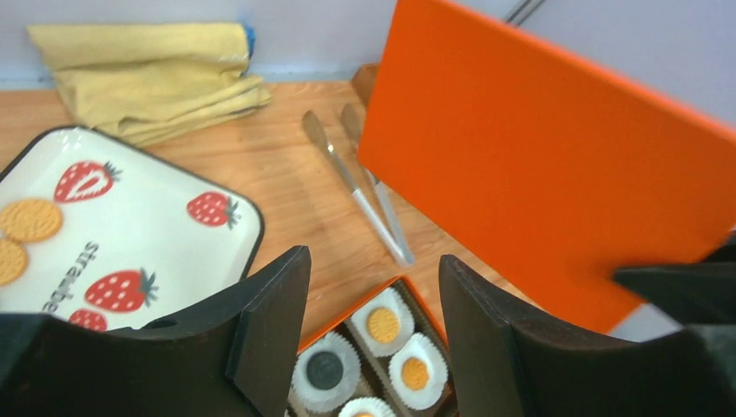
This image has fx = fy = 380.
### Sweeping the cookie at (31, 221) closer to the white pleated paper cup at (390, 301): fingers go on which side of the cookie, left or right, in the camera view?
left

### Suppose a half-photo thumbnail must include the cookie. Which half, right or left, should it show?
left

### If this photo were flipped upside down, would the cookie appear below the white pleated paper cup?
yes

